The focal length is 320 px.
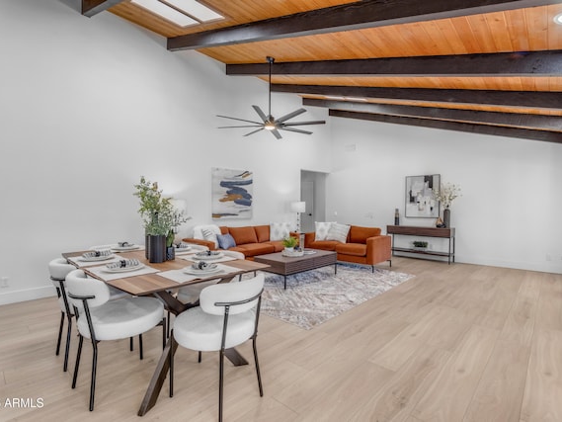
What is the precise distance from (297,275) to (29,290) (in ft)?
12.9

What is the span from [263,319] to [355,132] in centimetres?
655

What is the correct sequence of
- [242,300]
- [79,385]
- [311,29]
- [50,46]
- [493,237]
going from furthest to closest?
[493,237] > [50,46] > [311,29] > [79,385] > [242,300]

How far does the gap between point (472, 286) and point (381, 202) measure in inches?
139

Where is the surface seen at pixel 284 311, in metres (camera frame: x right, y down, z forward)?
(0.05, 1.23, 3.89)

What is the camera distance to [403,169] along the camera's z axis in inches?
310

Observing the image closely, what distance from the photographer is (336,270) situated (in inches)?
239

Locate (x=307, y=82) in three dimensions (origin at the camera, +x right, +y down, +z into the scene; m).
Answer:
(0.52, -2.49, 6.16)

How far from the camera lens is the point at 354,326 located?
3456 millimetres

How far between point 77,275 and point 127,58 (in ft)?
13.7

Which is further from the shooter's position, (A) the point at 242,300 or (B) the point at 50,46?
(B) the point at 50,46

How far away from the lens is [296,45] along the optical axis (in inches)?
170

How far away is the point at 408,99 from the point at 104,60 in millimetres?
4620

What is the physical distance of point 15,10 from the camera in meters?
4.09

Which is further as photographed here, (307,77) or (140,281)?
(307,77)

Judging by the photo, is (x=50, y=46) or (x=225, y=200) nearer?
(x=50, y=46)

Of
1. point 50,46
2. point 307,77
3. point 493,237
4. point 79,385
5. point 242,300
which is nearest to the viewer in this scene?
point 242,300

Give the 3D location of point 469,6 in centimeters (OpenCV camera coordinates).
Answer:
(134, -145, 223)

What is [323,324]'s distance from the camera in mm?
3516

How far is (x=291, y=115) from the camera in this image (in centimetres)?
503

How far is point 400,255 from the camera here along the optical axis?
7.84 m

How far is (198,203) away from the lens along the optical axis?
6.21 m

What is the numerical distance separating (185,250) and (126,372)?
1153mm
